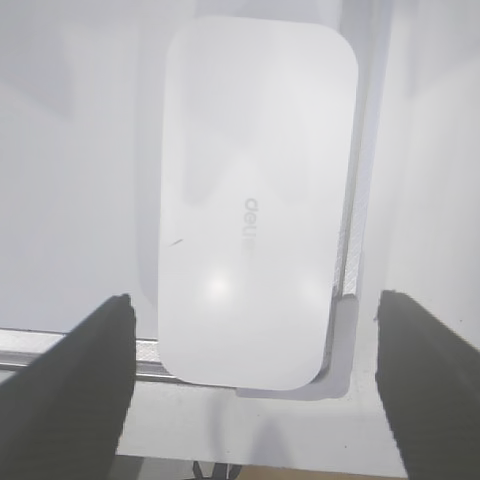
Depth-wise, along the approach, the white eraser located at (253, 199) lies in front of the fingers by 5 cm.
